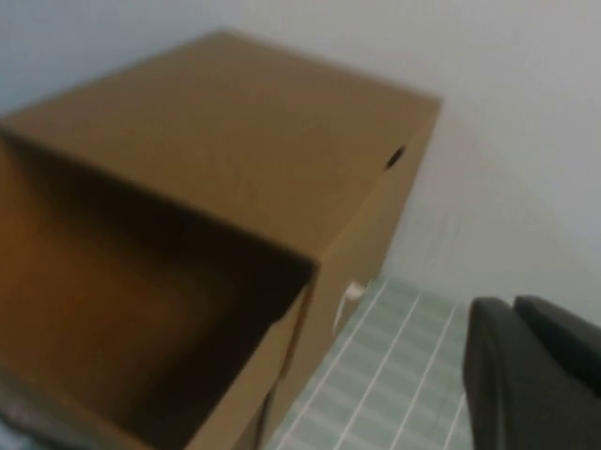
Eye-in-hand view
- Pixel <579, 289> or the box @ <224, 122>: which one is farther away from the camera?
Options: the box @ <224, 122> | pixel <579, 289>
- pixel <579, 289>
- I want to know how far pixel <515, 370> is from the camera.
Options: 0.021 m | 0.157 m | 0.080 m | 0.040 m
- 0.080 m
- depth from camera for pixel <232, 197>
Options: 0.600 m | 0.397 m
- 0.397 m
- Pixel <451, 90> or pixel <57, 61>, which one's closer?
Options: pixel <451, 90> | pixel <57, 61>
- pixel <451, 90>
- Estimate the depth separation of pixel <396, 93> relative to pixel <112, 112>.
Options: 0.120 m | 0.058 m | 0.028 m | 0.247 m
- 0.120 m
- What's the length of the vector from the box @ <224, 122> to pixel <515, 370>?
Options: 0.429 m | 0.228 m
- 0.429 m
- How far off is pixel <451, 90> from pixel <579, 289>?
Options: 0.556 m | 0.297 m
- 0.297 m
